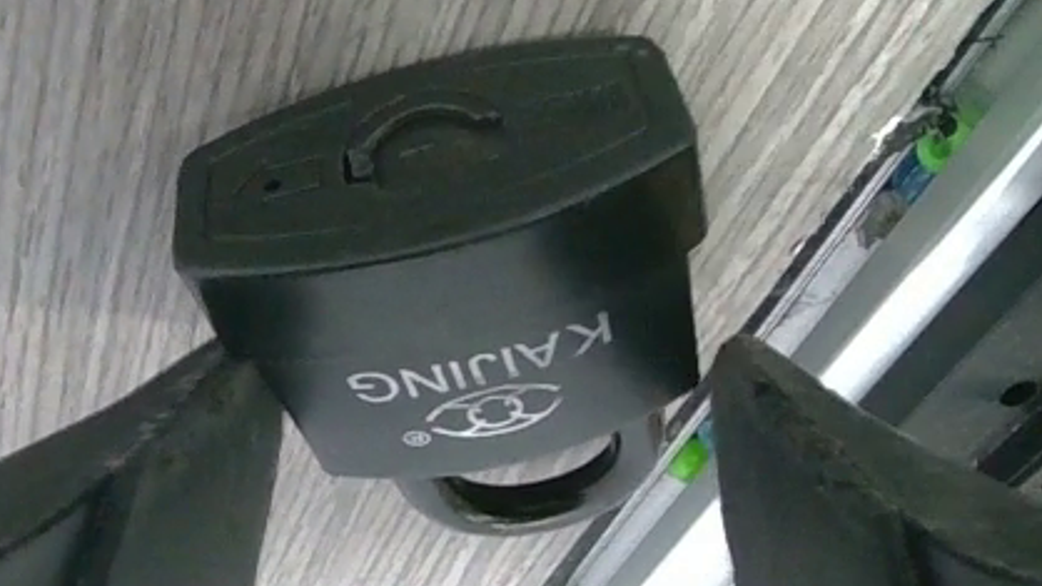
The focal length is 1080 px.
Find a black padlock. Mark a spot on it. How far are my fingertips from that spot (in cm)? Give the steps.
Where the fingertips would meet: at (490, 350), depth ≈ 14.9 cm
Black padlock: at (444, 225), depth ≈ 11.0 cm
Ahead = object depth - fingertip depth = 11.0 - 14.9 = -3.9 cm
Right of the fingertips ≈ -0.4 cm
Down from the fingertips ≈ -1.7 cm
Straight-line distance = sqrt(ahead^2 + right^2 + down^2) = sqrt((-3.9)^2 + (-0.4)^2 + (-1.7)^2) = 4.3 cm
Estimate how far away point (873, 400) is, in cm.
18.1
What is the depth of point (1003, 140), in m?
0.15
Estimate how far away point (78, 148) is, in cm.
13.0
